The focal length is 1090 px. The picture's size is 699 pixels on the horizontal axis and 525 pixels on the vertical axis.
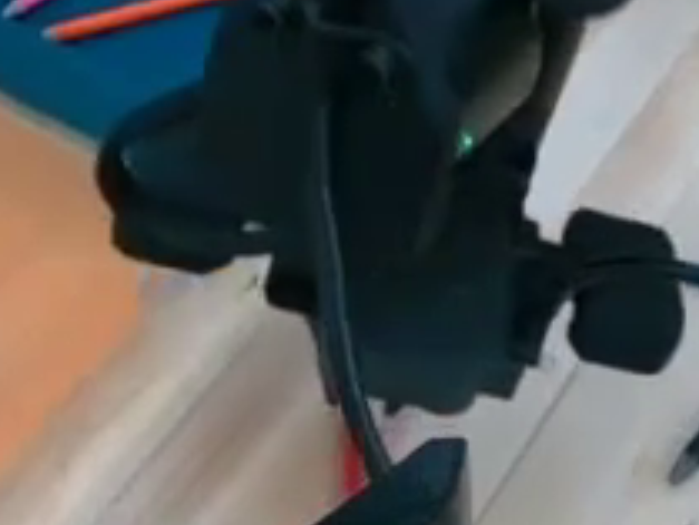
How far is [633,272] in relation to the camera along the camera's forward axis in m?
0.354

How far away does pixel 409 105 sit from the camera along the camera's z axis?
230mm

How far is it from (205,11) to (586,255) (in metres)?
0.293

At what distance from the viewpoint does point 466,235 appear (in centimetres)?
30.7

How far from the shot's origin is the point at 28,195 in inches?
18.85

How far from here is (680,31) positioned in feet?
1.932

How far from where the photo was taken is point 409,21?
225 millimetres

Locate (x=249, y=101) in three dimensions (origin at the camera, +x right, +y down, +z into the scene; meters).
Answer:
(-0.021, -0.036, 0.250)

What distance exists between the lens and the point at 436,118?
0.753ft

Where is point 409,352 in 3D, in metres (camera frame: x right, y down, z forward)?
(0.018, 0.025, 0.300)

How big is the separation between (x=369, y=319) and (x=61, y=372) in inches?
7.96

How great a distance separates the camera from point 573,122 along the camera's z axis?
21.63 inches

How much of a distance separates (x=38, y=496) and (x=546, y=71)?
0.260 meters

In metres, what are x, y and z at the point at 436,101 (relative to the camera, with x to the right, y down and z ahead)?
(0.019, -0.034, 0.230)

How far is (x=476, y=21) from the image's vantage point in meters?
0.243

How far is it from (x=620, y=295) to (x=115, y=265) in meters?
0.230
